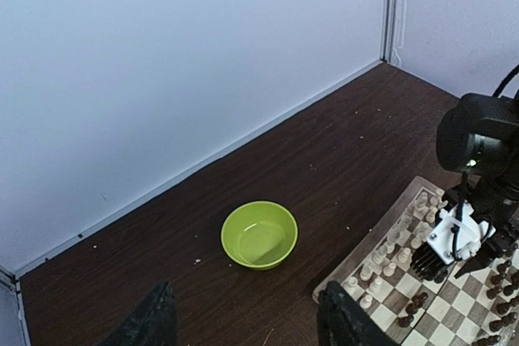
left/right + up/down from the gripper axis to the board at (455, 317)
Right 284 millimetres / down 249 millimetres
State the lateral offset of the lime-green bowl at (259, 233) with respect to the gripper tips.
Right 18 millimetres
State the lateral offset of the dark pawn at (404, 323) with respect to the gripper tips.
Right 206 millimetres
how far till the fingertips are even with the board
Roughly 103 millimetres
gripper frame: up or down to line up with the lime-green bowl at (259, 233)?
Down
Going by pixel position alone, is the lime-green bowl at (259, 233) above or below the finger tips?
Above
